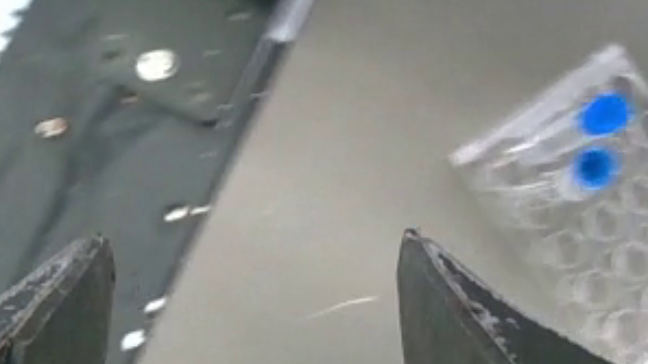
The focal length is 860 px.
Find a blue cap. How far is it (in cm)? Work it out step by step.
Position in the image: (605, 114)
Edges: (581, 127), (630, 103)
Apparent span = sqrt((630 - 581)^2 + (127 - 103)^2) = 55 px
Actual span: about 1.8 cm
Depth = focal length * actual span / apparent span = 860 * 1.8 / 55 = 28.1 cm
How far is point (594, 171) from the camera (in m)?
0.29
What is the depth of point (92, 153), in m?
0.37
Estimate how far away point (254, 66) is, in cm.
38.1
